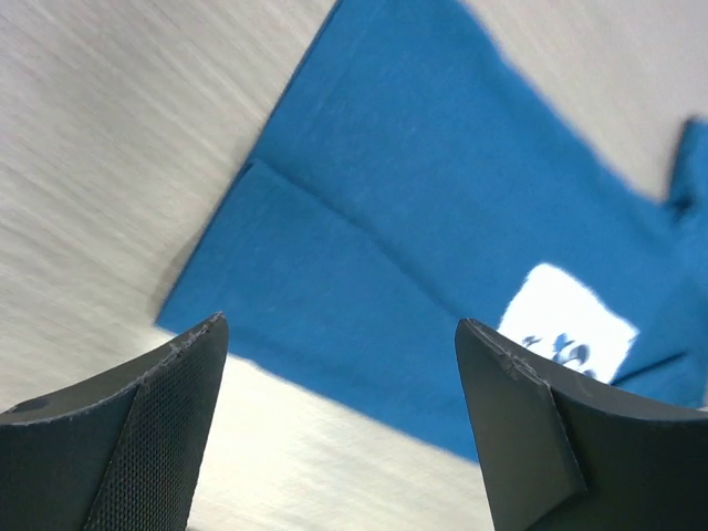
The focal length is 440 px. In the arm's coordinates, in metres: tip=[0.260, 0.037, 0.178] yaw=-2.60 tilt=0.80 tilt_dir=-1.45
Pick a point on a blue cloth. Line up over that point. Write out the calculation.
Blue cloth: at (412, 196)
Where the gripper would land: (253, 258)
Offset right in the image ≈ 0.123 m
Offset up in the image ≈ 0.043 m
Image right, in the arm's axes = (cos(yaw), sin(yaw)) = (cos(-2.60), sin(-2.60)) = (-0.857, -0.516)
Image up, in the arm's axes = (-sin(yaw), cos(yaw)) = (0.516, -0.857)
Move = offset right × image right + offset up × image up = 0.123 × (-0.857, -0.516) + 0.043 × (0.516, -0.857) = (-0.083, -0.100) m
Target = tip + move = (0.260, 0.037) + (-0.083, -0.100) = (0.177, -0.063) m
Distance to move = √((-0.083)² + (-0.100)²) = 0.130 m
Already lined up (within 0.02 m)? 0.130 ≥ 0.02, so no
